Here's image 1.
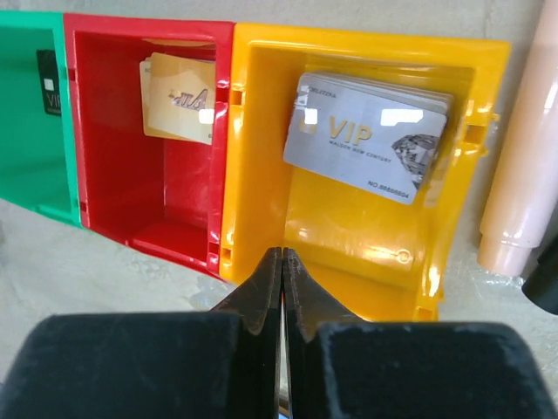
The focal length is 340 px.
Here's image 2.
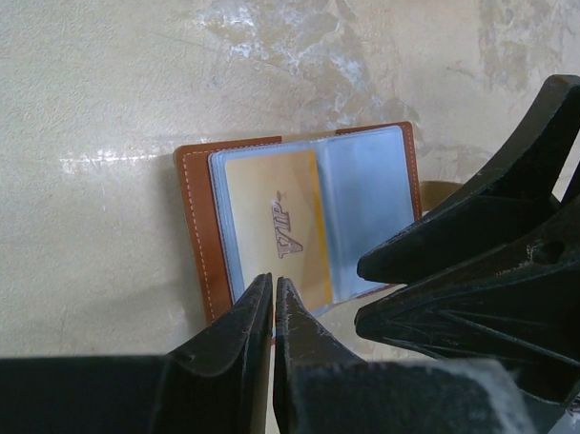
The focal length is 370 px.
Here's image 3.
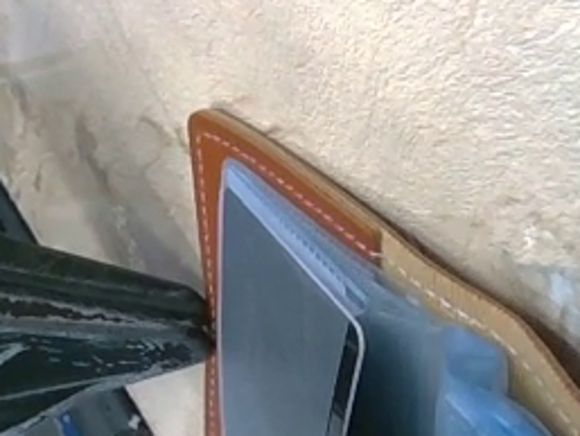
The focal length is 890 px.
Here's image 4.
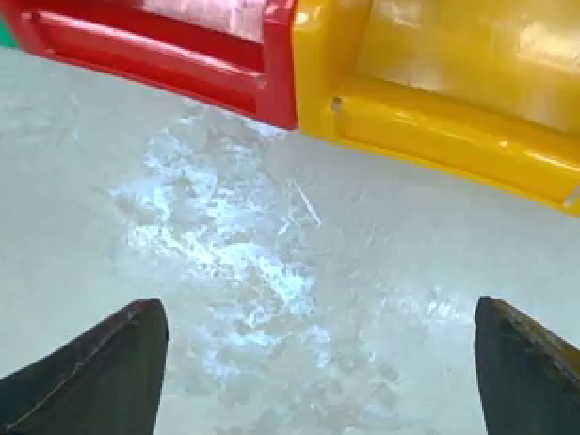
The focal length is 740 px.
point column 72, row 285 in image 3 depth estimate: 0.174 m
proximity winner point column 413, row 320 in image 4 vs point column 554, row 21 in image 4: Point column 554, row 21 in image 4
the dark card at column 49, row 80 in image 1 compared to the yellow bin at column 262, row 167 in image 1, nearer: The yellow bin
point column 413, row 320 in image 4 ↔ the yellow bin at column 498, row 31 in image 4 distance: 0.129 m
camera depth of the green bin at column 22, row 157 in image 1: 0.300 m
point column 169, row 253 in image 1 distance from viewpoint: 0.271 m
